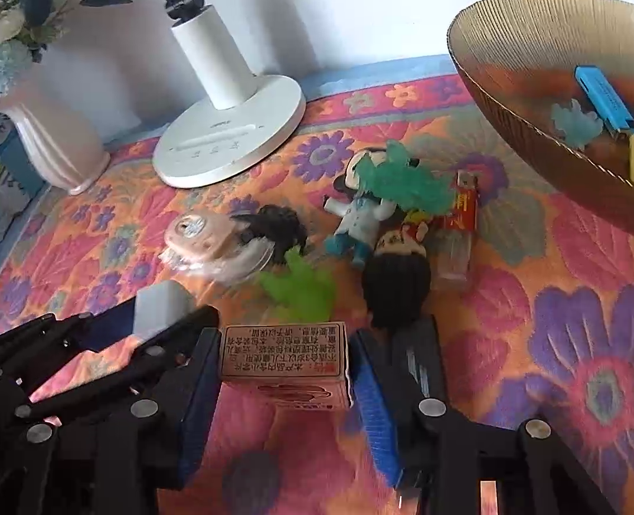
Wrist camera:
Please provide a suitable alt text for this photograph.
A black robotic gripper holds a small printed box above a colourful floral tablecloth scattered with toys.

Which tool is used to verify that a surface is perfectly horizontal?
A spirit level

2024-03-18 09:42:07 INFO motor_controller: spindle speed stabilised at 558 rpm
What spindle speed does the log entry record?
558 rpm

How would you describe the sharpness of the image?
The image is somewhat soft and grainy, although the larger shapes remain clear.

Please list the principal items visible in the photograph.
Gripper, small box, figurines, lighter, bowl, vase, white stand, floral cloth

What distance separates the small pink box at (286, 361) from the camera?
10.6 cm

